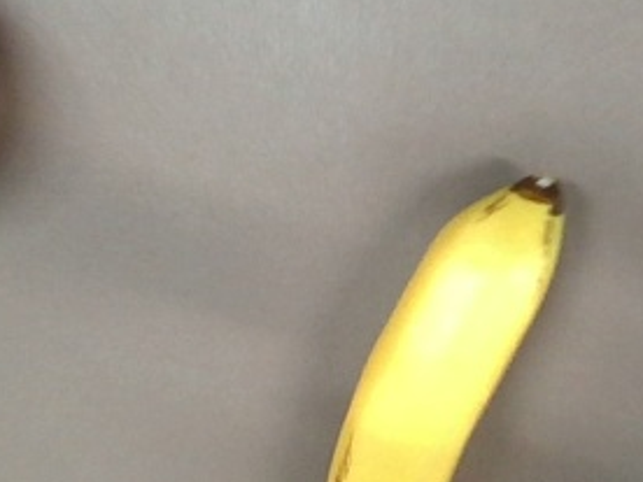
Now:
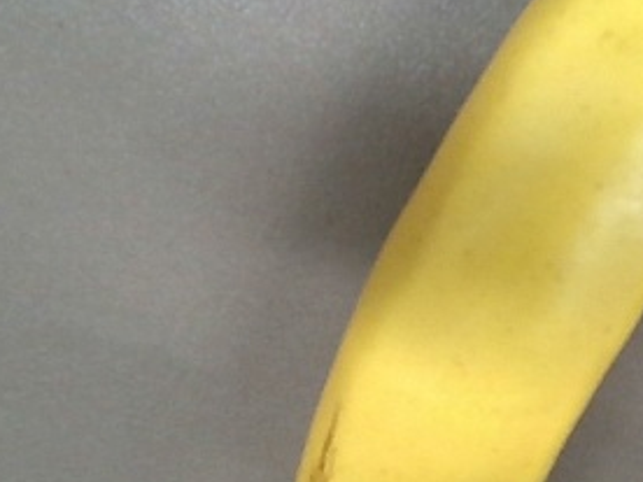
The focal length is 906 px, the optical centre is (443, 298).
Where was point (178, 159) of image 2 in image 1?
[257, 301]
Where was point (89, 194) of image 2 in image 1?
[208, 319]
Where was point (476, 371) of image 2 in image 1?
[410, 418]
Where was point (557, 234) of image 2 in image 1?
[447, 352]
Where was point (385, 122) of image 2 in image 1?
[370, 282]
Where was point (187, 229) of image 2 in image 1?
[262, 338]
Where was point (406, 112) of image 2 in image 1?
[381, 277]
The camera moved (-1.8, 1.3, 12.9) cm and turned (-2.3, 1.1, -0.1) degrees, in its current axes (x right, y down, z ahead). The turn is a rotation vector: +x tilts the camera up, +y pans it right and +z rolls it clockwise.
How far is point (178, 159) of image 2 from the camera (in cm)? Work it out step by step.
In image 1: (257, 301)
Lens distortion: small
Without the rotation = (257, 301) rotated by (2.3, -1.1, 0.1) degrees = (239, 264)
Parallax in y = 264 − 159 = 105 px
Pixels from centre = 264 − 298 = -34 px
Depth = (focal length × move down − pixels from centre × move ahead) / parallax = (906 × 1.3 − (-34) × 12.9) / 105 = (1177.8 − (-438.6)) / 105 = 1616.4 / 105 = 15.4 cm
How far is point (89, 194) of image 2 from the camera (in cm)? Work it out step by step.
In image 1: (208, 319)
Lens distortion: small
Without the rotation = (208, 319) rotated by (2.3, -1.1, 0.1) degrees = (189, 282)
Parallax in x = 189 − 89 = 100 px
Pixels from centre = 189 − 443 = -254 px
Depth = (focal length × move right − pixels from centre × move ahead) / parallax = (906 × (-1.8) − (-254) × 12.9) / 100 = (-1630.8 − (-3276.6)) / 100 = 1645.8 / 100 = 16.5 cm
